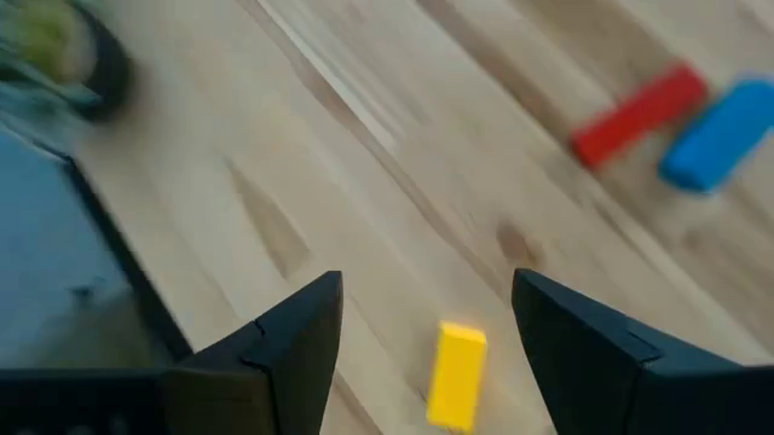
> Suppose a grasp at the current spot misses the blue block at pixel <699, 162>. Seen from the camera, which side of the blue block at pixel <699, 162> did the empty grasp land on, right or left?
Left.
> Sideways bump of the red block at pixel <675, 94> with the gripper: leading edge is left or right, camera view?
Right.
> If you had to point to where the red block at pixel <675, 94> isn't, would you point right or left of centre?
Left.
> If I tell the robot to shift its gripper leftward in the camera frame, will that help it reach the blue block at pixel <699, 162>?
No.
